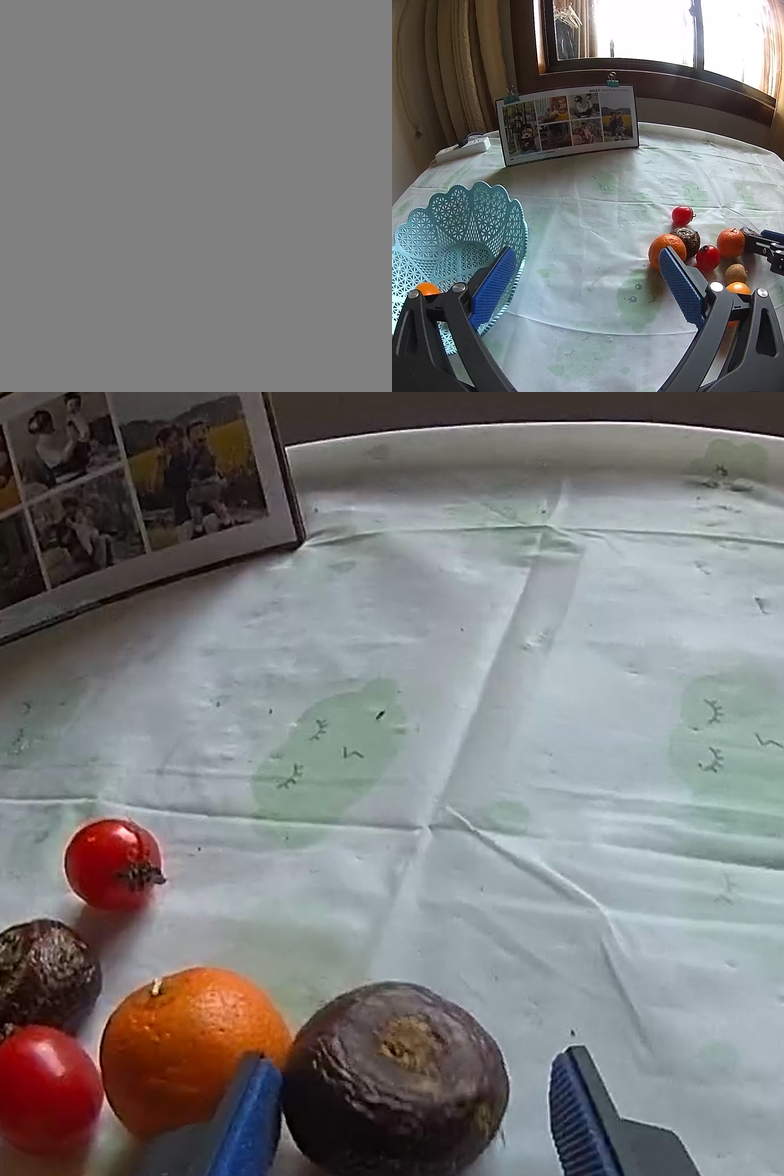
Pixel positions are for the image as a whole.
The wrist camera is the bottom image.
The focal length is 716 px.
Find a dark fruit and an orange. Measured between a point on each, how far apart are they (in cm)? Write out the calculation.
Dark fruit: at (394, 1083), depth ≈ 11.6 cm
Orange: at (191, 1048), depth ≈ 12.3 cm
Difference in the image plane ≈ 3.7 cm
Depth difference = 12.3 - 11.6 = 0.7 cm
Total distance = √(difference in the image plane² + depth difference²) = √(3.7² + 0.7²) = 3.8 cm
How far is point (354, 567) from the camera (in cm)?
30.0
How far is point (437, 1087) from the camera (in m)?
0.116
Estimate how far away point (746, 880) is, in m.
0.157
